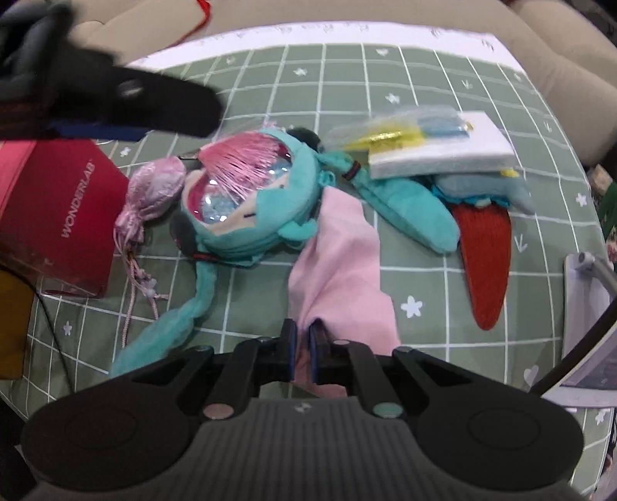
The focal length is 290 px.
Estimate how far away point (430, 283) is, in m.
0.170
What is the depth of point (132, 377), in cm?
6.9
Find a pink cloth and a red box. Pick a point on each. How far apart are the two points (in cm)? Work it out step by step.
Pink cloth: pixel (335, 273), depth ≈ 15.7 cm
Red box: pixel (63, 194), depth ≈ 14.7 cm
Gap in the image plane ≈ 19.4 cm
Depth gap = 15.7 - 14.7 = 1.0 cm
Total distance = √(gap in the image plane² + depth gap²) = √(19.4² + 1.0²) = 19.4 cm
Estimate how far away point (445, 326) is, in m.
0.159
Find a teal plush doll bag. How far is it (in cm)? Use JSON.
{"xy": [270, 216], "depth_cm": 16.3}
